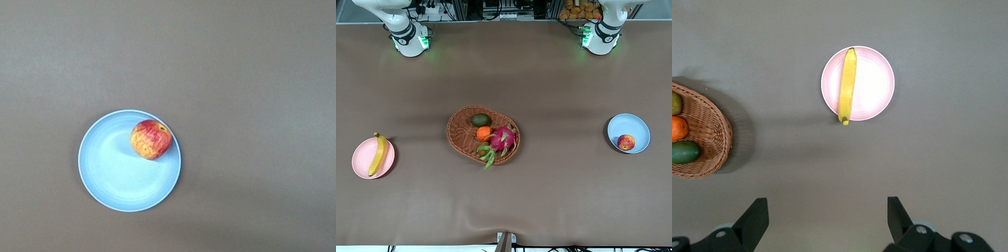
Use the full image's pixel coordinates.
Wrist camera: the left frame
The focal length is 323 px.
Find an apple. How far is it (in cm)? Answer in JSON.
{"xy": [151, 139], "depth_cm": 56.2}
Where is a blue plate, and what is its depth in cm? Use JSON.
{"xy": [113, 179], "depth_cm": 65.0}
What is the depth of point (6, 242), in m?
0.70
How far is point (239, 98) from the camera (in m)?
0.62
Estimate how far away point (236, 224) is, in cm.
65.2
